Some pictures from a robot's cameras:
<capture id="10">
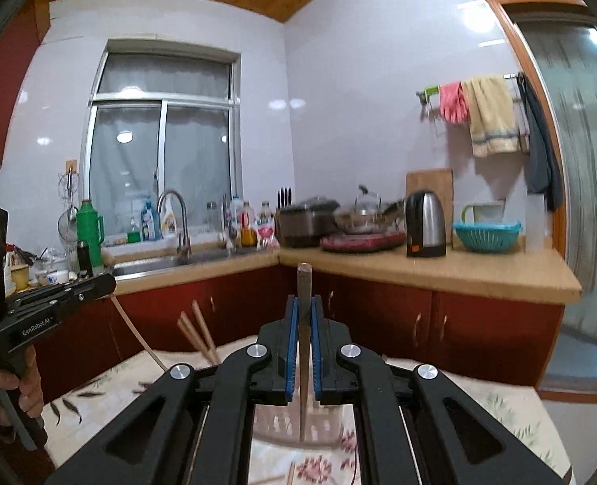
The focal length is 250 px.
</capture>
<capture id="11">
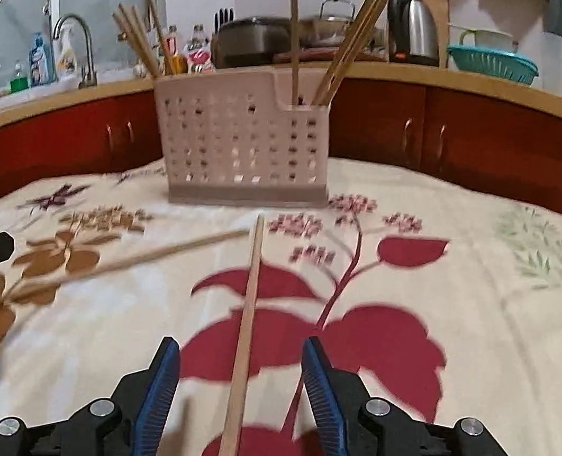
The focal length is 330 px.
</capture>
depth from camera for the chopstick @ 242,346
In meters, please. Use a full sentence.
The depth of the chopstick @ 242,346 is 0.16 metres.
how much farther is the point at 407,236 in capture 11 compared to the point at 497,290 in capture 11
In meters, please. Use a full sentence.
The extra depth of the point at 407,236 in capture 11 over the point at 497,290 in capture 11 is 0.08 metres.
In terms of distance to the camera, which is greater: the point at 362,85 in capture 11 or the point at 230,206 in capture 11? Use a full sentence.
Of the pair the point at 362,85 in capture 11 and the point at 230,206 in capture 11, the one farther out is the point at 362,85 in capture 11.
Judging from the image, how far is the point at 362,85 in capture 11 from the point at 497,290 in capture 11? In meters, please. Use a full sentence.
The Euclidean distance from the point at 362,85 in capture 11 to the point at 497,290 in capture 11 measures 0.62 metres.
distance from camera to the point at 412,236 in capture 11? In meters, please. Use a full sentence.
From the look of it, the point at 412,236 in capture 11 is 0.29 metres from the camera.
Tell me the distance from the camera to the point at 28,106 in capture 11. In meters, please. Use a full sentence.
The point at 28,106 in capture 11 is at a depth of 0.62 metres.
